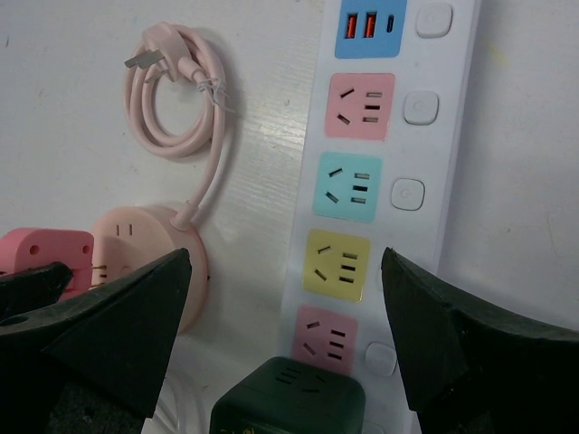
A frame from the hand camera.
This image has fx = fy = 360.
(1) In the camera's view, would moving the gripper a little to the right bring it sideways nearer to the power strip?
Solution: yes
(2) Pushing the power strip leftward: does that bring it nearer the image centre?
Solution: yes
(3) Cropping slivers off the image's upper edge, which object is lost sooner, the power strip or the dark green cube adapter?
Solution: the power strip
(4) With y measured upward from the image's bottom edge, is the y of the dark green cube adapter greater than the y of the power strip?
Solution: no
